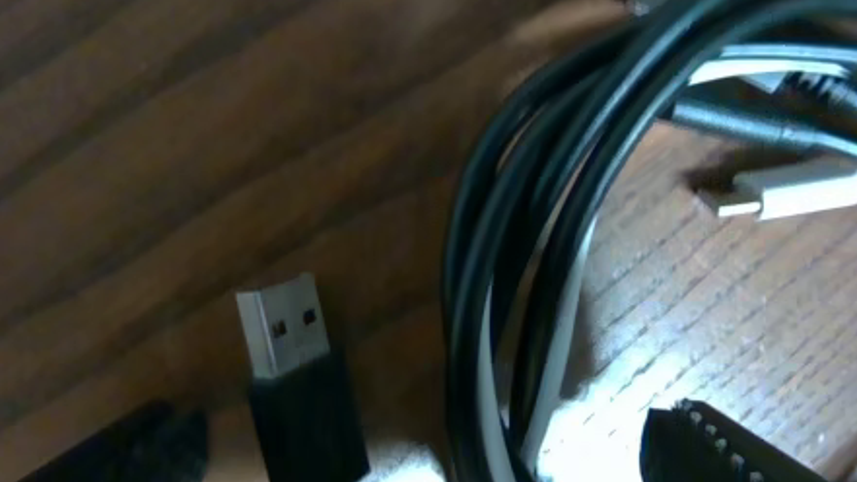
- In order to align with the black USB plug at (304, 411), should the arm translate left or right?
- Left.
